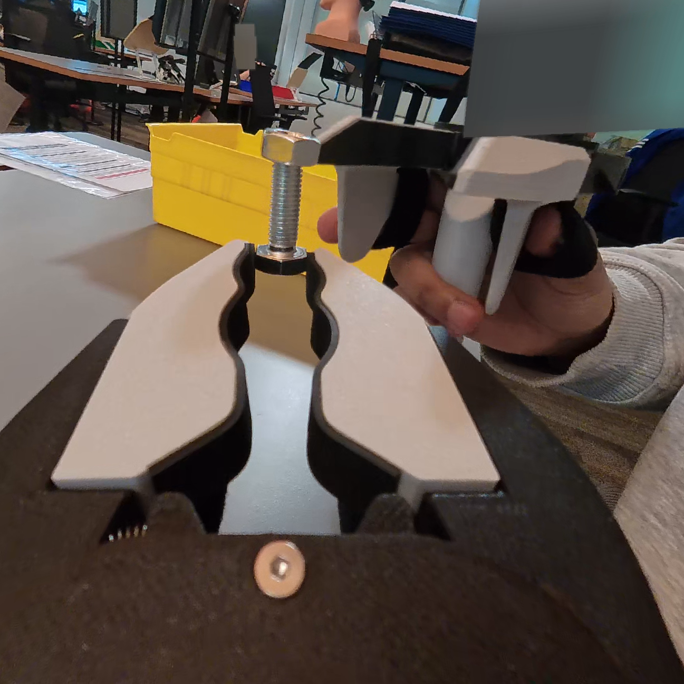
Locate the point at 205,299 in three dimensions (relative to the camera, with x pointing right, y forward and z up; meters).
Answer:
(-0.034, 0.097, 0.011)

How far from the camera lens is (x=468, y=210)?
182 mm

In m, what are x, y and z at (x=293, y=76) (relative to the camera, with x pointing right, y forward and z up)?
(-0.545, 4.125, 2.870)

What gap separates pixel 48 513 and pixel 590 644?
67mm

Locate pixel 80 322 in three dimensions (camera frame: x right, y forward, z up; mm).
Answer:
(-177, 263, 15)

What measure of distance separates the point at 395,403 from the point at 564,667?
0.124 feet

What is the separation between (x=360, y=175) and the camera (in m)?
0.163

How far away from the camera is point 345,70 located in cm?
168.9

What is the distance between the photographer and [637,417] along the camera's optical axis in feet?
6.176

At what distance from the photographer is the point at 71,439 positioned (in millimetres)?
67

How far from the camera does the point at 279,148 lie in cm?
11.1

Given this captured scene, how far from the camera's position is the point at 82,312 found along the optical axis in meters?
0.273

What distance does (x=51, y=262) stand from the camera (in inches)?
12.22

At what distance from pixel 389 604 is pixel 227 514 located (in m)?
0.157

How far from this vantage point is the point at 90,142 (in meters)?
0.663

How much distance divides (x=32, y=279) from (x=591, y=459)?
1.707 meters
